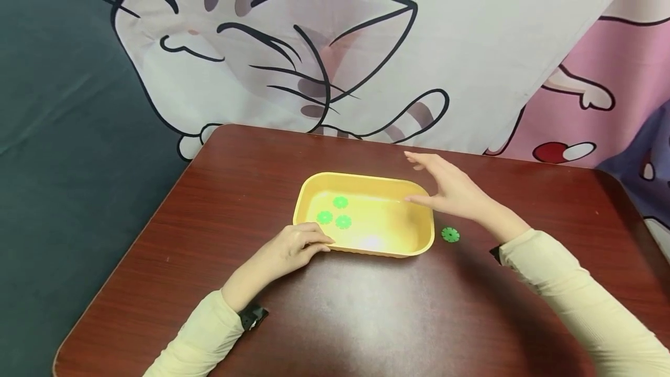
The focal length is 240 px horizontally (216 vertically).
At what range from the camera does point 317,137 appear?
647mm

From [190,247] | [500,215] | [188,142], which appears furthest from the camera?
[188,142]

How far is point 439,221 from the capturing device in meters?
0.51

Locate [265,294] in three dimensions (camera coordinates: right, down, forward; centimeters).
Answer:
(-12.2, 20.0, 42.0)

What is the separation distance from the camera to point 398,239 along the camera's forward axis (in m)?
0.47

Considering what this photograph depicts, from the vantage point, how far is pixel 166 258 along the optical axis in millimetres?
445

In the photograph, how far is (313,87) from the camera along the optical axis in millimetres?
524

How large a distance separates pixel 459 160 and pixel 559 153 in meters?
0.21

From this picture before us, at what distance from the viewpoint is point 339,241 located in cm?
46.4

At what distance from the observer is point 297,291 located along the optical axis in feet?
1.38

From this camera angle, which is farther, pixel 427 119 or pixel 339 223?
pixel 427 119

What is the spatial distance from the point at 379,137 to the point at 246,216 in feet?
1.25

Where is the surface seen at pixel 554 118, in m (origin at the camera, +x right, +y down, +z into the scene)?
(0.447, -0.160, 0.500)

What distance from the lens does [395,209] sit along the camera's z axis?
1.657ft

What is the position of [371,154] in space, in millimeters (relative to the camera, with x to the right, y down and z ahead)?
(89, -96, 615)

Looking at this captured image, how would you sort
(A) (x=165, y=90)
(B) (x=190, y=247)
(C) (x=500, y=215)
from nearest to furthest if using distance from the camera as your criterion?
1. (C) (x=500, y=215)
2. (B) (x=190, y=247)
3. (A) (x=165, y=90)

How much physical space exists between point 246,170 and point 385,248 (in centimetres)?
36.7

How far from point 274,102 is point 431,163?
400mm

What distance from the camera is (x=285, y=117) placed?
2.002ft

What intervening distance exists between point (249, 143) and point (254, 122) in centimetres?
6.3

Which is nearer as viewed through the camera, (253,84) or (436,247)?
(436,247)

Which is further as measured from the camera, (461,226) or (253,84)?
(253,84)

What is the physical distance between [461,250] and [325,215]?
0.27 metres
